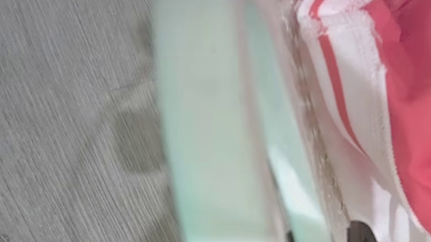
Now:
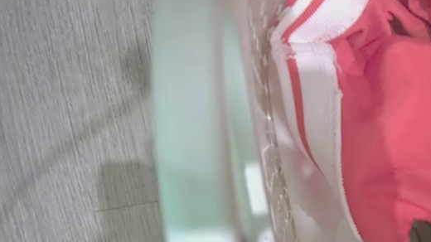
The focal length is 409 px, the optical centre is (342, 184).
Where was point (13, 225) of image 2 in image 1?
[49, 110]
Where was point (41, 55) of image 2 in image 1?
out of view
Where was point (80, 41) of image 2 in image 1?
out of view
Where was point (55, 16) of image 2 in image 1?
out of view
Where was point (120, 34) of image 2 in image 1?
out of view
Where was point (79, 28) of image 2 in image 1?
out of view
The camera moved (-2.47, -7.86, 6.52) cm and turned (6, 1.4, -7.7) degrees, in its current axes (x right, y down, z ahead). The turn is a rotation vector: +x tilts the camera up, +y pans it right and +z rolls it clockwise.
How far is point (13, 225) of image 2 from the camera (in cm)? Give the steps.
Match in image 1: (49, 110)
Lens distortion: too large to triangulate
Estimated depth ≈ 23.9 cm
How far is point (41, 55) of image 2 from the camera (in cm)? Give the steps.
Match in image 1: out of view, so can't triangulate
Estimated depth ≈ 23.1 cm
